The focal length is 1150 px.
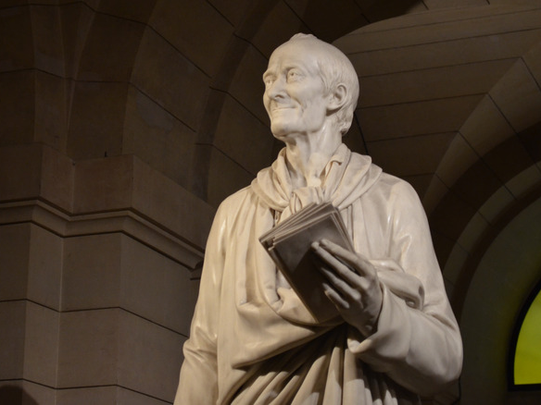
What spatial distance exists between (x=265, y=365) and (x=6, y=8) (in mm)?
3840

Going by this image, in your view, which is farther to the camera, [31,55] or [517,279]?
[517,279]

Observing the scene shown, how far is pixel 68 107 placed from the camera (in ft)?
21.9

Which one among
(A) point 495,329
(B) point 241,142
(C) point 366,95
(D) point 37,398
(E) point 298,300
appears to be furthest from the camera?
(A) point 495,329

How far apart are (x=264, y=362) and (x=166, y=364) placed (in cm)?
313

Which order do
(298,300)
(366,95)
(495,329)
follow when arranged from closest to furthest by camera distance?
(298,300) < (366,95) < (495,329)

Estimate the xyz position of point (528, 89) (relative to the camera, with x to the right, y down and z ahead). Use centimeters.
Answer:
(236, -104, 1056)

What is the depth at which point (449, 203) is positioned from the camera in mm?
11736

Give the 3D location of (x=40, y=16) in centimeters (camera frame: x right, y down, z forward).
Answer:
(-133, -108, 664)

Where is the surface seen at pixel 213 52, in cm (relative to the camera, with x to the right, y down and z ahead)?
(-37, -97, 737)

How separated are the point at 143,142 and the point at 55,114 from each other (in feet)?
1.78

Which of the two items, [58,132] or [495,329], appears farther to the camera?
[495,329]

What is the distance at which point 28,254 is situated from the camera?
609cm

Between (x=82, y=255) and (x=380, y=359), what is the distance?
336cm

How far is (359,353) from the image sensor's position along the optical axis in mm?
3292

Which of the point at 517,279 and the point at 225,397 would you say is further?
the point at 517,279

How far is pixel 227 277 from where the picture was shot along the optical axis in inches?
147

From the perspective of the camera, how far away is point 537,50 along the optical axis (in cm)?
986

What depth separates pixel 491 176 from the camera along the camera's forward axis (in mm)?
11743

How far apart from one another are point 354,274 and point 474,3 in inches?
248

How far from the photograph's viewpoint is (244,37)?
25.0ft

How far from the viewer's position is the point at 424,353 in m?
3.35

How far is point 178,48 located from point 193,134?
22.6 inches
